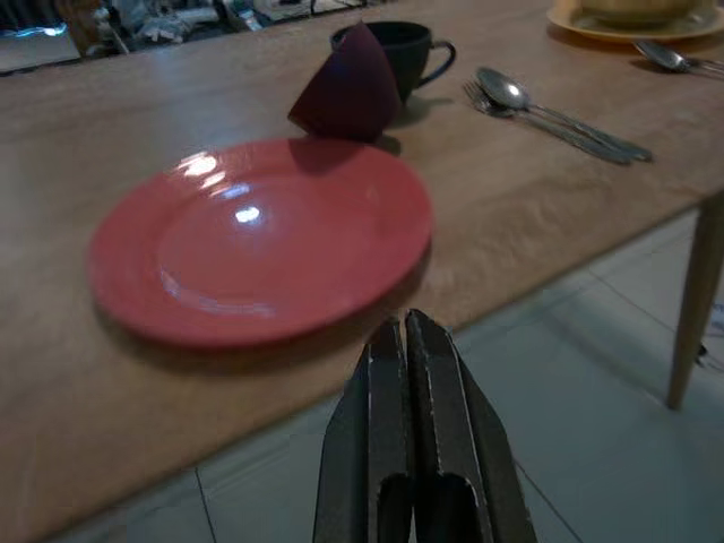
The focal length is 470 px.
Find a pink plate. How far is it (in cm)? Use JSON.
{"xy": [252, 243], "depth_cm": 28.1}
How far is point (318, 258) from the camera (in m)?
0.267
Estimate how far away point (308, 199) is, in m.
0.316
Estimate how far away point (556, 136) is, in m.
0.376
